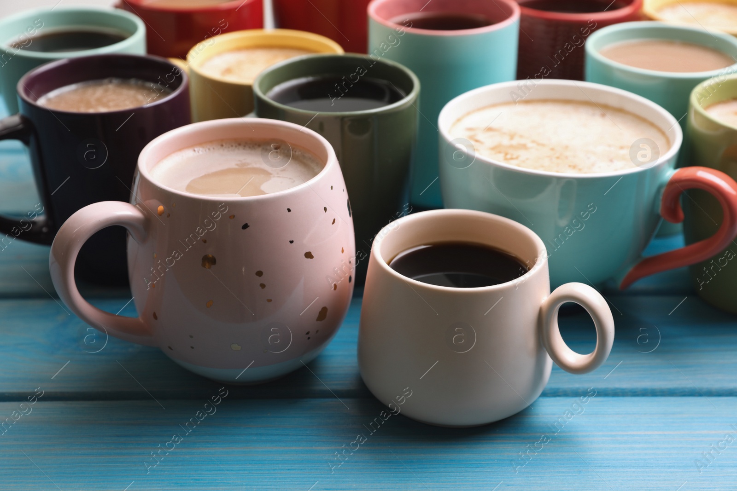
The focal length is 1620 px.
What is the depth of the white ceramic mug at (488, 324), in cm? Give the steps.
Edges: (359, 321), (613, 321)
True size ≈ 11.6 cm
Size in the image = 613 - 359 = 254 px
Distance = focal length · true size / size in the image = 1620 · 11.6 / 254 = 74.0 cm
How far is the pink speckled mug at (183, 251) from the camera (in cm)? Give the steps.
Edges: (50, 251), (354, 251)
True size ≈ 14.0 cm
Size in the image = 354 - 50 = 304 px
Distance = focal length · true size / size in the image = 1620 · 14.0 / 304 = 74.6 cm
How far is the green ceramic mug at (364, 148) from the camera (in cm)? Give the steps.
Edges: (355, 54), (357, 285)
True size ≈ 11.8 cm
Size in the image = √((357 - 355)² + (285 - 54)²) = 231 px
Distance = focal length · true size / size in the image = 1620 · 11.8 / 231 = 82.8 cm
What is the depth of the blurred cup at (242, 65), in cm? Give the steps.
Edges: (187, 71), (343, 51)
True size ≈ 8.9 cm
Size in the image = √((343 - 187)² + (71 - 51)²) = 157 px
Distance = focal length · true size / size in the image = 1620 · 8.9 / 157 = 91.8 cm
